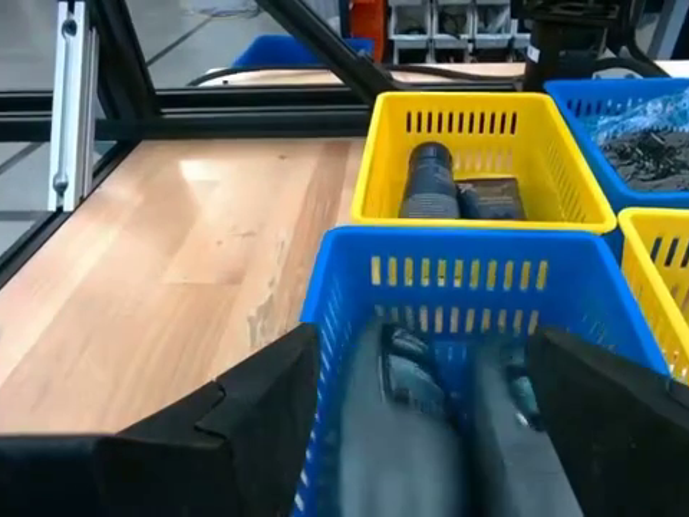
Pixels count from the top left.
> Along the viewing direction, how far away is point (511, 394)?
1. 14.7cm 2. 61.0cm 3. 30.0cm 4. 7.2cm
1. 14.7cm
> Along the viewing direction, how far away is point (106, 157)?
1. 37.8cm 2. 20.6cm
1. 37.8cm
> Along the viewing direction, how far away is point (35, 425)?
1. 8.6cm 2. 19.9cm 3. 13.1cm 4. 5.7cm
2. 19.9cm
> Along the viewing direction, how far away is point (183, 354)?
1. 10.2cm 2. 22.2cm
2. 22.2cm
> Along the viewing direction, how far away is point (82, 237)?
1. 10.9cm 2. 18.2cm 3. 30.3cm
3. 30.3cm
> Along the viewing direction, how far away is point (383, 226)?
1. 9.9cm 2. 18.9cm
2. 18.9cm
